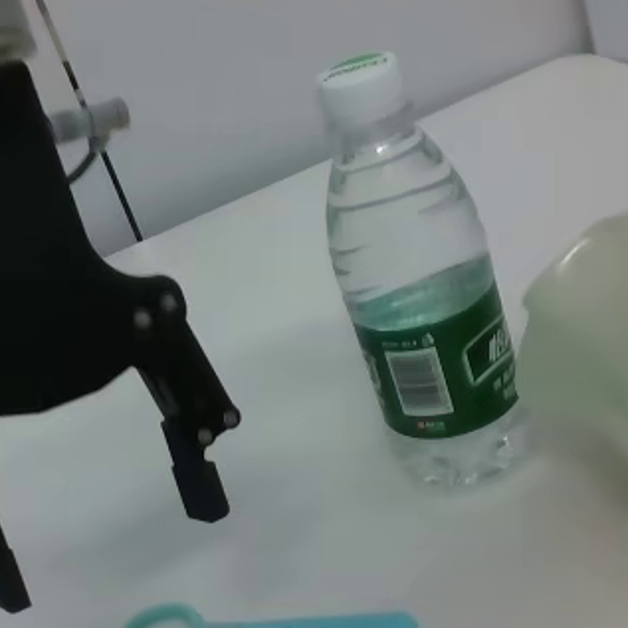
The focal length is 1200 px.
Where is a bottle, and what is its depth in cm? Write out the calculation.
Location: (409, 254)
Edge pixels: (346, 62), (485, 477)
Apparent size = √((485 − 346)² + (477 − 62)²) = 438 px
Physical size ≈ 17.9 cm
Distance from the camera = focal length × physical size ÷ apparent size = 1200 × 17.9 ÷ 438 = 49.0 cm
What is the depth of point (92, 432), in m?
0.650
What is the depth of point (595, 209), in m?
0.674
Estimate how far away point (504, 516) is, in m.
0.479
